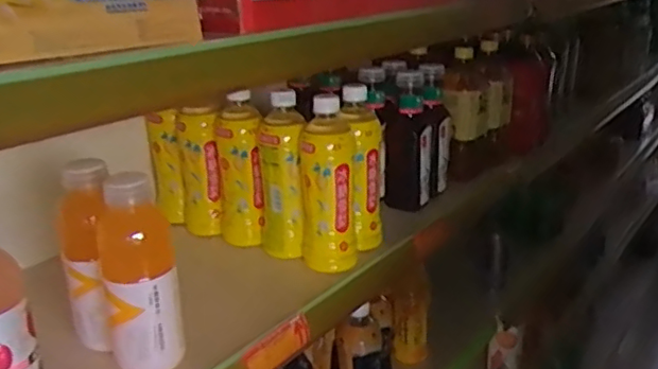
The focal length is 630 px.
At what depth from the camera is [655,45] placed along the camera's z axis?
227.5 cm

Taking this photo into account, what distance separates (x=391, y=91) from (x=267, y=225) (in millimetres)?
287

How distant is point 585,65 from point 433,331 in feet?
2.631

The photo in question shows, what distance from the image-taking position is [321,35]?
2.089 ft

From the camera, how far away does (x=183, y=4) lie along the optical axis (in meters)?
0.526

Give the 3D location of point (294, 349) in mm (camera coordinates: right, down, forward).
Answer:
(-37, 176, 673)

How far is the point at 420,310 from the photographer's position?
40.89 inches

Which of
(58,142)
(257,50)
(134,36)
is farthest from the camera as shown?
(58,142)

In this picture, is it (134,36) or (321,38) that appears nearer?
(134,36)

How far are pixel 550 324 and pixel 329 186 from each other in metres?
1.172

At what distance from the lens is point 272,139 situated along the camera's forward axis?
2.502 feet

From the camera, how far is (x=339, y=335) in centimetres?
87.2

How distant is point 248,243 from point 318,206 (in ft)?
0.531

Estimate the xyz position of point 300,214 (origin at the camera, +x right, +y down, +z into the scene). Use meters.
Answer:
(-0.035, 0.037, 0.779)

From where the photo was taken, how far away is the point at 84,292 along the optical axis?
58.9 cm

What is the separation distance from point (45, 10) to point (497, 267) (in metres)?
1.081

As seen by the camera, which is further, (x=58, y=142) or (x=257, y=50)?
(x=58, y=142)

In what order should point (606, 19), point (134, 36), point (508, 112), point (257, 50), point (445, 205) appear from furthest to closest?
point (606, 19), point (508, 112), point (445, 205), point (257, 50), point (134, 36)

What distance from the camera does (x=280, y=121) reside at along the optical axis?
77.3cm

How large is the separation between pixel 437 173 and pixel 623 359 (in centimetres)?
194.2

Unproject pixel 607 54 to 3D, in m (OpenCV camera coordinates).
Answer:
(0.741, -0.346, 1.674)

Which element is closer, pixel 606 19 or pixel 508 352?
pixel 508 352

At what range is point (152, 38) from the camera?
0.508 m
